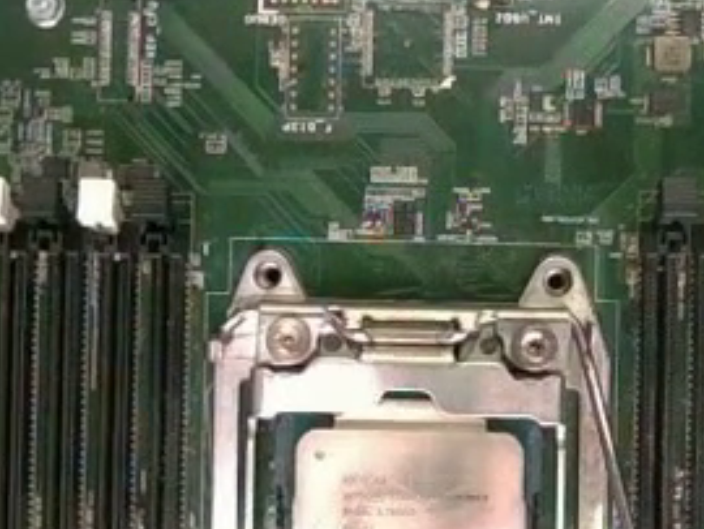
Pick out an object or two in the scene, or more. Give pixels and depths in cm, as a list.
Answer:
- silver cpu cover (395, 376): 19.4 cm

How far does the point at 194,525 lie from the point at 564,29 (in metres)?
0.12

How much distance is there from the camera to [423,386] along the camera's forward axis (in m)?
0.19

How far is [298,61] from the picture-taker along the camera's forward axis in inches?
8.00

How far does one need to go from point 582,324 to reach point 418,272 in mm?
33

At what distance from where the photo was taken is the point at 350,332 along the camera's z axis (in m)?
0.20

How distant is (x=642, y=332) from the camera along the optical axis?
0.20 metres

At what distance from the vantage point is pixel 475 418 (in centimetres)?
19.3

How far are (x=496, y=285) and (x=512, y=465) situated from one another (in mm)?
34

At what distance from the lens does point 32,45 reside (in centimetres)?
20.7

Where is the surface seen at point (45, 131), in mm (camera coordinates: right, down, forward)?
(-60, -26, 206)

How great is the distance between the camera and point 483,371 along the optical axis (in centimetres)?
19.3

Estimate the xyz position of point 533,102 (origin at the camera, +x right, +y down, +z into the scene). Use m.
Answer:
(0.035, -0.031, 0.200)

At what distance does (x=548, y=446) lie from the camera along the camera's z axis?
0.636ft

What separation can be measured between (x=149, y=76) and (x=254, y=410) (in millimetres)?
69
